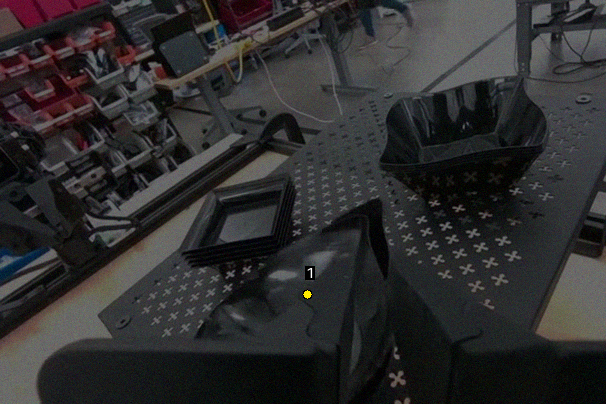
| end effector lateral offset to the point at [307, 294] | 1.5 cm left |
